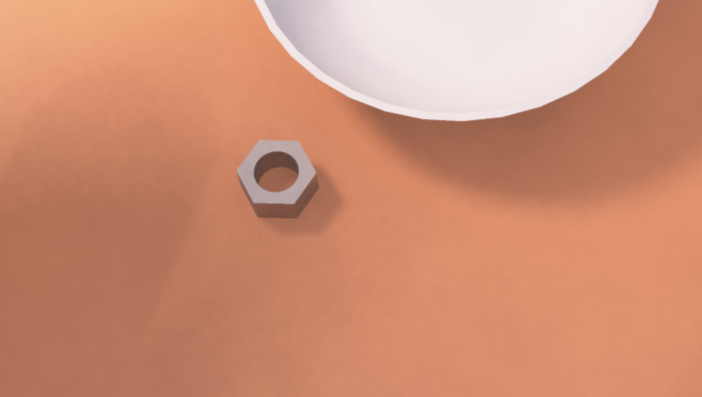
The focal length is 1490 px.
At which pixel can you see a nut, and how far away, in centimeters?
(268,160), 55.5 centimeters

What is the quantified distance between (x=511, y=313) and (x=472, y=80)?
93mm

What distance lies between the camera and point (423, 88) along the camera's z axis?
1.841 ft

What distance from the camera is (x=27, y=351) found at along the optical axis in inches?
21.15

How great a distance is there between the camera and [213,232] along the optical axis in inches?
21.75

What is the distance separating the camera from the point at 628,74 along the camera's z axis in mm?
570

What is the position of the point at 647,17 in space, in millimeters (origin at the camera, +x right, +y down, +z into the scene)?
(107, -65, 536)

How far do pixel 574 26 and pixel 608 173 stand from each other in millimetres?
60

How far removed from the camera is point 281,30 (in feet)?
1.781

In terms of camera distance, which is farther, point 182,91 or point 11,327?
point 182,91

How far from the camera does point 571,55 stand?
1.830 feet

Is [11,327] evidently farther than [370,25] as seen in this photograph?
No

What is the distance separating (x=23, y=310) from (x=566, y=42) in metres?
0.227

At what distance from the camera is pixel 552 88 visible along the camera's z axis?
53.9 cm

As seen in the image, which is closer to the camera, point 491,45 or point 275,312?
point 275,312

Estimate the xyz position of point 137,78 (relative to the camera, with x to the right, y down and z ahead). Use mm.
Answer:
(-83, -47, 582)

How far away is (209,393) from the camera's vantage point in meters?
0.527
